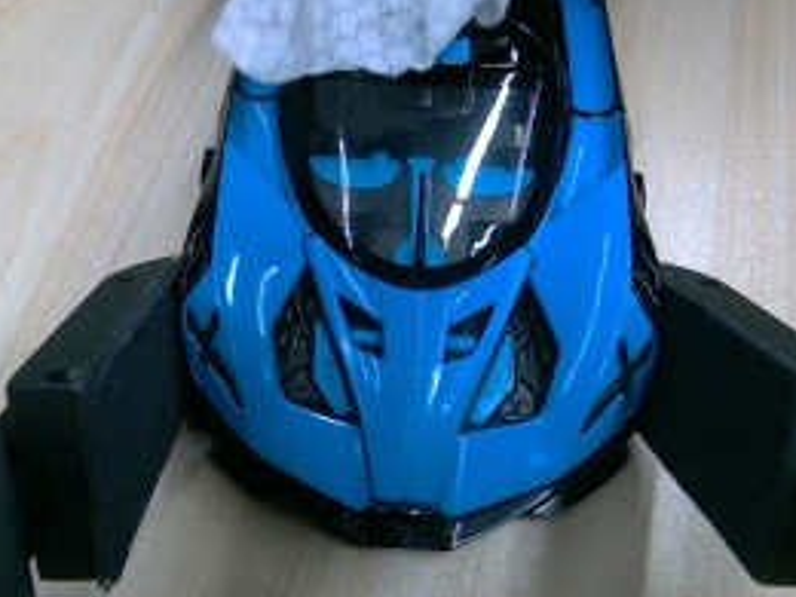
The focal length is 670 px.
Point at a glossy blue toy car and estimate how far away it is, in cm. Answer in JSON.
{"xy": [420, 280], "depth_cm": 7.7}
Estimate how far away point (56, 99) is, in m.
0.135
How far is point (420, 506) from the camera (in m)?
0.071
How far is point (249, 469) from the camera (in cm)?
8.0
